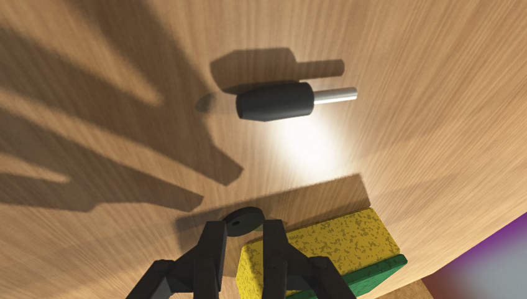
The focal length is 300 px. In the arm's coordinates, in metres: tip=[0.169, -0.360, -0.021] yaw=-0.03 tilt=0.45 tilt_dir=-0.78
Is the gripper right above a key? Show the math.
Key: at (244, 221)
Spot straight below the gripper: (236, 204)
Error right in the image: about 0.002 m
Error up in the image: about -0.012 m
Image right, in the arm's axes = (cos(yaw), sin(yaw)) = (cos(-0.03), sin(-0.03)) = (1.000, -0.030)
Image up, in the arm's axes = (-sin(yaw), cos(yaw)) = (0.030, 1.000)
Move = error right * image right + error up * image up = 0.002 * (1.000, -0.030) + (-0.012) * (0.030, 1.000) = (0.002, -0.012) m
Goal = tip + move = (0.169, -0.360) + (0.002, -0.012) = (0.171, -0.372) m
Distance to move = sqrt(0.002^2 + (-0.012)^2) = 0.012 m
Lined up (within 0.02 m)? 0.012 < 0.02, so yes
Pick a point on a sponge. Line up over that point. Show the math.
Sponge: at (335, 240)
Spot straight below the gripper: (236, 204)
Error right in the image: about 0.053 m
Error up in the image: about -0.055 m
Image right, in the arm's axes = (cos(yaw), sin(yaw)) = (cos(-0.03), sin(-0.03)) = (1.000, -0.030)
Image up, in the arm's axes = (-sin(yaw), cos(yaw)) = (0.030, 1.000)
Move = error right * image right + error up * image up = 0.053 * (1.000, -0.030) + (-0.055) * (0.030, 1.000) = (0.051, -0.057) m
Goal = tip + move = (0.169, -0.360) + (0.051, -0.057) = (0.220, -0.417) m
Distance to move = sqrt(0.051^2 + (-0.057)^2) = 0.076 m
Lined up already (within 0.02 m)? 0.076 >= 0.02, so no
